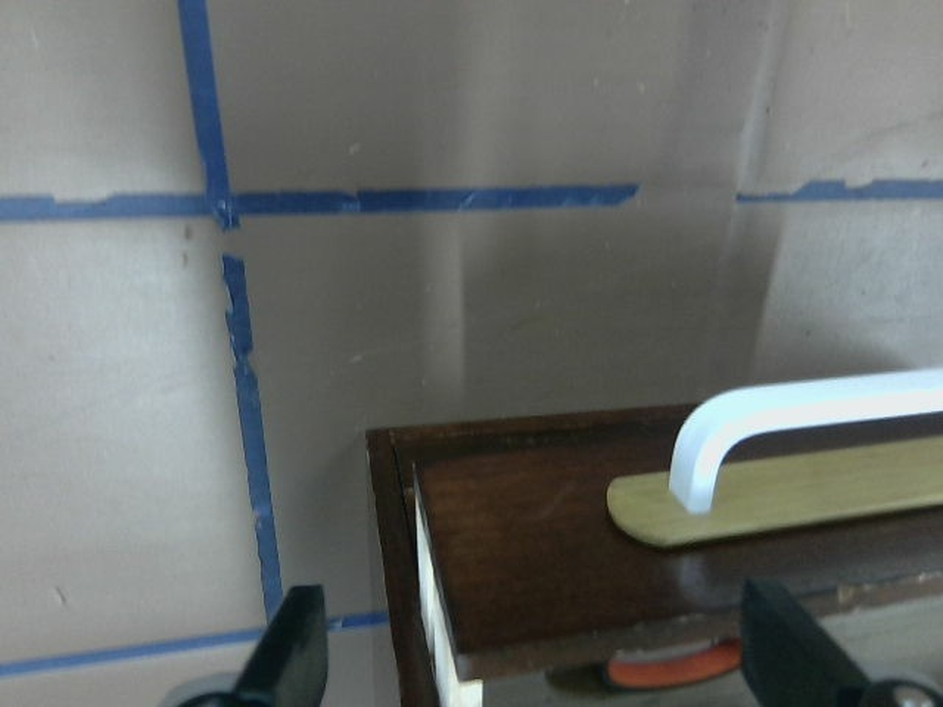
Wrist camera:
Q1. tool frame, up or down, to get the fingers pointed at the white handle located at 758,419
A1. up

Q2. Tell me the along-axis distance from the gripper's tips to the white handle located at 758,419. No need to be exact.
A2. 7 centimetres

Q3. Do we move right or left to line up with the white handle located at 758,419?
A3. right

